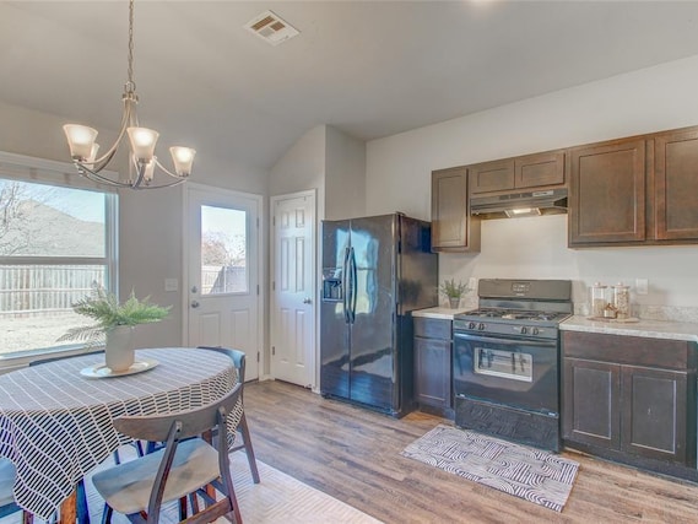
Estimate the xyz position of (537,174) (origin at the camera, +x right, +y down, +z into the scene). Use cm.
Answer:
(153, -71, 302)

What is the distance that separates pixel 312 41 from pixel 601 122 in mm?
2379

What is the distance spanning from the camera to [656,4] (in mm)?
2185

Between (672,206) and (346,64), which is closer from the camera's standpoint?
(672,206)

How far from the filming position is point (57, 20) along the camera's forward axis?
2.51 metres

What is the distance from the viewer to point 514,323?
279 centimetres

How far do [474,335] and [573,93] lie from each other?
2210mm

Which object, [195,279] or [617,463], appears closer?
[617,463]

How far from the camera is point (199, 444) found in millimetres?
1892

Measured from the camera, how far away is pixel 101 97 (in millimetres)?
3071

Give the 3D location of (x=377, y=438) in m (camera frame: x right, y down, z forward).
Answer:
(0.22, 1.38, 2.96)

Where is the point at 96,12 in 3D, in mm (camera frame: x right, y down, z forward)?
(-1576, -1557, 2433)

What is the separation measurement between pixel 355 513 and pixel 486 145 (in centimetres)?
322

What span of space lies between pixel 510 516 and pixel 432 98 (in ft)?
10.4

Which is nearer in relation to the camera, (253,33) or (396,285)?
(253,33)

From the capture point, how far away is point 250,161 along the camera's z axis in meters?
4.35

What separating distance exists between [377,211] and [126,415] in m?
3.33

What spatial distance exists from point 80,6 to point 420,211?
312 centimetres

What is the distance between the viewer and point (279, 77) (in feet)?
10.5

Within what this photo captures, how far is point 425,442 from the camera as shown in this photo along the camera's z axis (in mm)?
2863

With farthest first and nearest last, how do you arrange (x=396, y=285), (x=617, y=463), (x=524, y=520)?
(x=396, y=285)
(x=617, y=463)
(x=524, y=520)

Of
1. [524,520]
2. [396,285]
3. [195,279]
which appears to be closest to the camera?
[524,520]

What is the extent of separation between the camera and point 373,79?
3.15 metres
